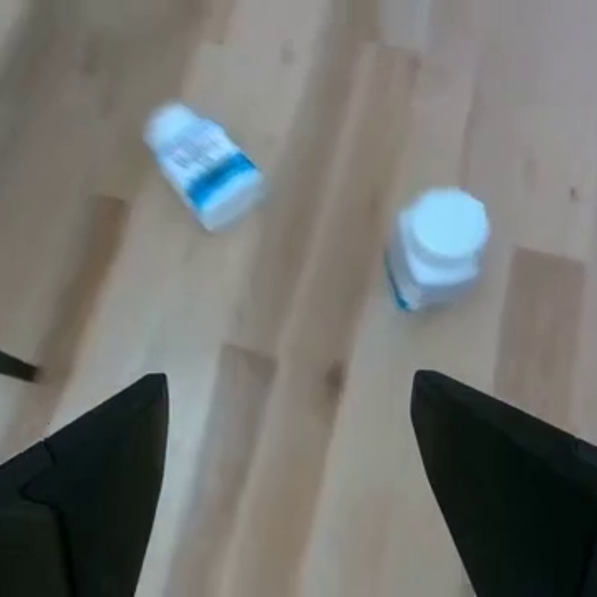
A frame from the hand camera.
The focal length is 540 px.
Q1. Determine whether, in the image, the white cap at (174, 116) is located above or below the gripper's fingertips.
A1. above

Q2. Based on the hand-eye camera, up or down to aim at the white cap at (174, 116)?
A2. up

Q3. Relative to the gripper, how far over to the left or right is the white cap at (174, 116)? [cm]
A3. left by 5.7 cm

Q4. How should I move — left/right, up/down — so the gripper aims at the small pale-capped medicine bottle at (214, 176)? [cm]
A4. left by 2.8 cm; up by 1.4 cm

